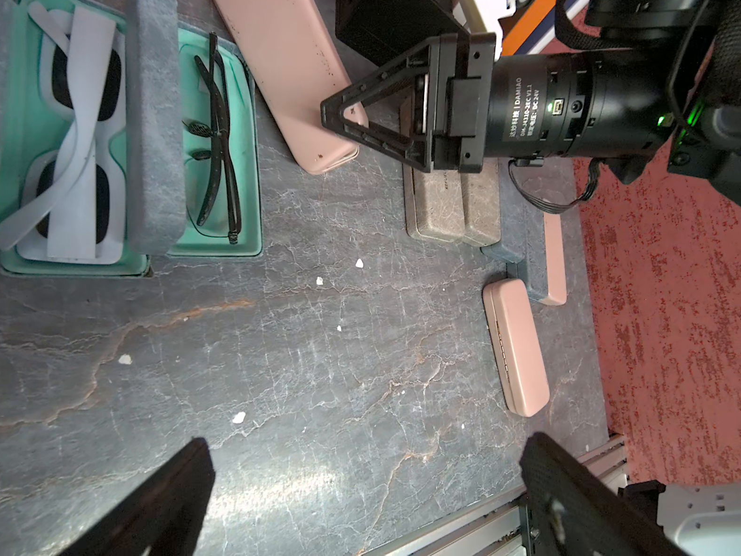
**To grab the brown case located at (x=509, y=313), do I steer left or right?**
right

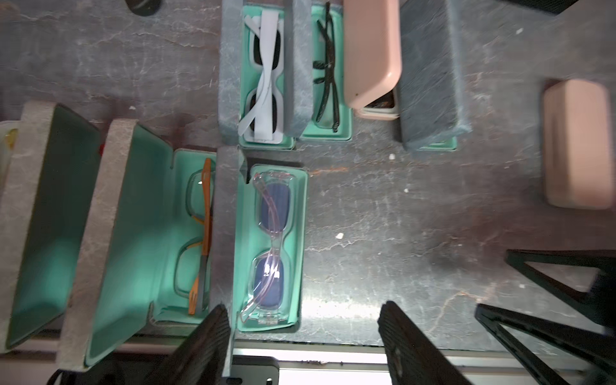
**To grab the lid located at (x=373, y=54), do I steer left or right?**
right

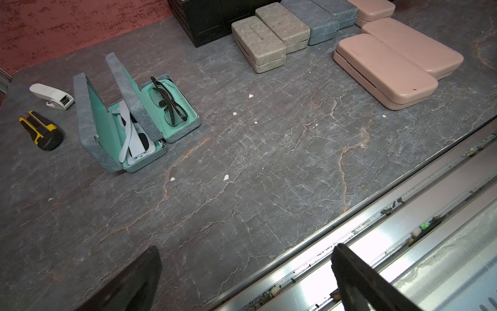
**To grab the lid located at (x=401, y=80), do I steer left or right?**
right

